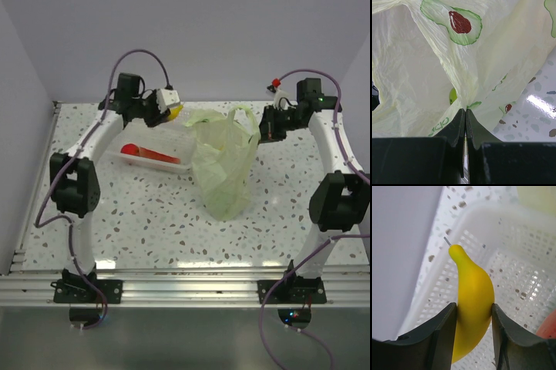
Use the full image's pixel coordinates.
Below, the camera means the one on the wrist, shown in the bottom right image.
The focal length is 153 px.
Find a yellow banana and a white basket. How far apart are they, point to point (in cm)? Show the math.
Yellow banana: pixel (472, 275), depth ≈ 13.0 cm
White basket: pixel (542, 233), depth ≈ 19.4 cm
Difference in the image plane ≈ 10.3 cm
Depth difference = 19.4 − 13.0 = 6.4 cm
Straight-line distance = √(difference in the image plane² + depth difference²) = √(10.3² + 6.4²) = 12.1 cm
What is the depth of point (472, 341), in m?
0.138
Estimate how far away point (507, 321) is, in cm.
9.7
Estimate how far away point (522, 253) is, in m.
0.276
